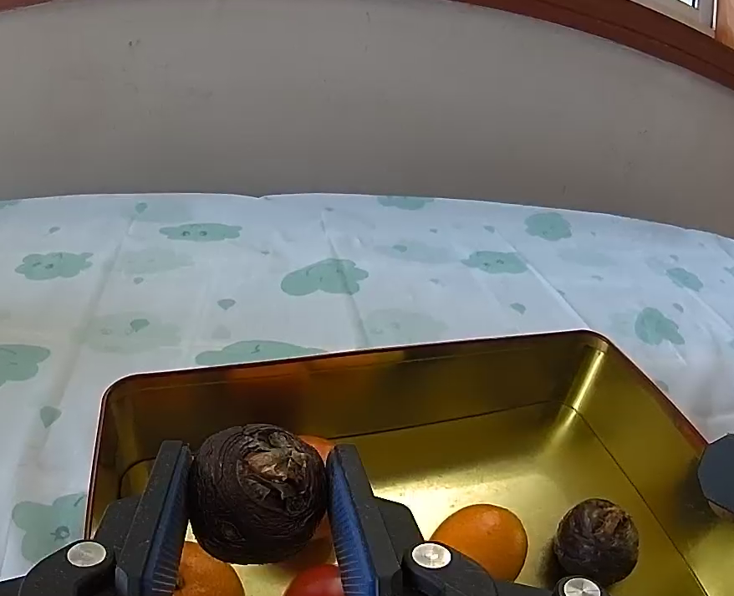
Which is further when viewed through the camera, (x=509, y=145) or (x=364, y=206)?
(x=509, y=145)

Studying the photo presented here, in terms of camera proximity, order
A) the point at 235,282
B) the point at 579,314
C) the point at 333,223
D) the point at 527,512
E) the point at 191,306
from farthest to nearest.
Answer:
the point at 333,223 → the point at 579,314 → the point at 235,282 → the point at 191,306 → the point at 527,512

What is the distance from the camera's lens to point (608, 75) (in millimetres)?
611

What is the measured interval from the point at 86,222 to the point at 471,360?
354mm

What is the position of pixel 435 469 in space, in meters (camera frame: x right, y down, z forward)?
(0.033, 0.076, 0.224)

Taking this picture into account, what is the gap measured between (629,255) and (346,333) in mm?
358

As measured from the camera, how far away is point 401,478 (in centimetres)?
21.6

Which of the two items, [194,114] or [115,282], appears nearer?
[115,282]

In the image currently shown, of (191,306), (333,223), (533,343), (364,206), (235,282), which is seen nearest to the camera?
(533,343)

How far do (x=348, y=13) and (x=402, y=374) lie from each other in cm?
47.1

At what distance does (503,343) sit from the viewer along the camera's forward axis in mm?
234

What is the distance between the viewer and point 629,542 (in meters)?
0.17

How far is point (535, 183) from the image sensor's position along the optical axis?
2.202 ft

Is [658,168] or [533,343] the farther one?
[658,168]

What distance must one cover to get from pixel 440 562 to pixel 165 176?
59.4 cm

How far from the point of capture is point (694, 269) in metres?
0.51

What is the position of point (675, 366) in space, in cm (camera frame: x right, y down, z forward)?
(23.1, 4.5, 32.7)

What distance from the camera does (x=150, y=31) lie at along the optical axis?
0.49 metres

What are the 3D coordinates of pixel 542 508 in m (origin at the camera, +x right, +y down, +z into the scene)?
(0.084, 0.092, 0.211)

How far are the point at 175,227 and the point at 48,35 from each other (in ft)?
1.07

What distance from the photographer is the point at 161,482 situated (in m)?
0.09

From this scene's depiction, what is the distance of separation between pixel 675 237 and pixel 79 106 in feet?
2.50

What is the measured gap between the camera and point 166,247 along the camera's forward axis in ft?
1.24
